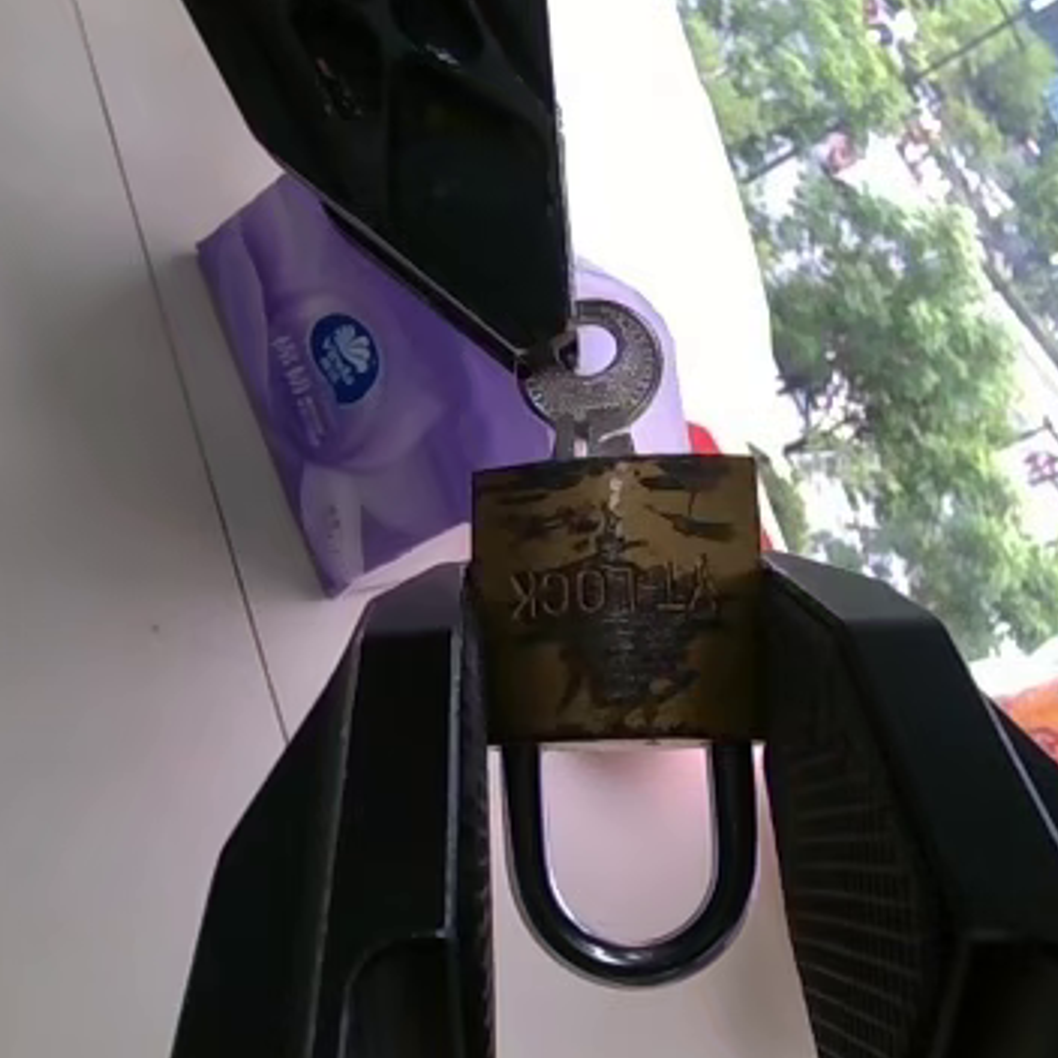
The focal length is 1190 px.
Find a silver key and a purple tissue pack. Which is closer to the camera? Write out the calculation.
Silver key: pixel (590, 410), depth ≈ 10.8 cm
Purple tissue pack: pixel (383, 410), depth ≈ 31.4 cm
Comparison: 10.8 < 31.4
Closer: silver key
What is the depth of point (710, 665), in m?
0.093
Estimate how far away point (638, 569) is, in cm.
9.4
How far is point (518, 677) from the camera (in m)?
0.095
